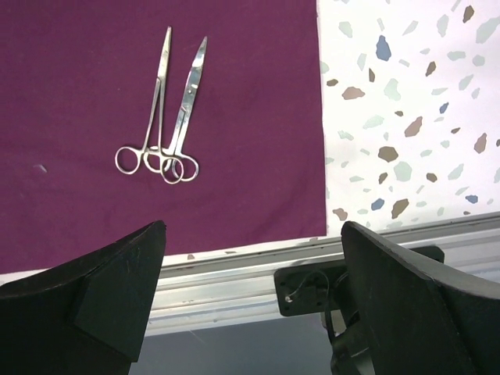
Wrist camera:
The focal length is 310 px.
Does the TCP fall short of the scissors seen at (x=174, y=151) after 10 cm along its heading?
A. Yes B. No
A
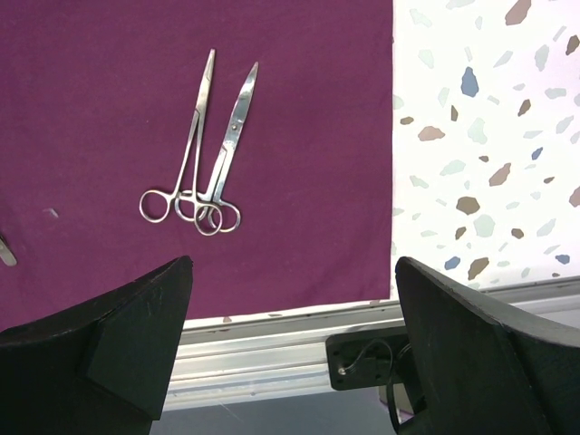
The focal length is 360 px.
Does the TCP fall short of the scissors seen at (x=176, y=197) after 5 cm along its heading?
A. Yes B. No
A
